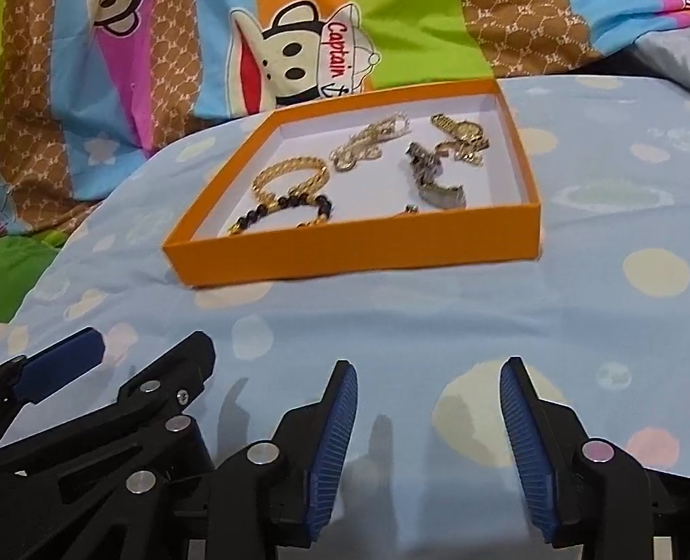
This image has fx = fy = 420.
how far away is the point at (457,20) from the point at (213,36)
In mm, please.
351

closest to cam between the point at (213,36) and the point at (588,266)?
point at (588,266)

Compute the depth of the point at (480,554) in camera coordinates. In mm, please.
104

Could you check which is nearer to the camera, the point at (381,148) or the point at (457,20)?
point at (381,148)

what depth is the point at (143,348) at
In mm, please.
225

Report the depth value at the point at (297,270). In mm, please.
221

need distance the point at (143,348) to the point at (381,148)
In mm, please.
224

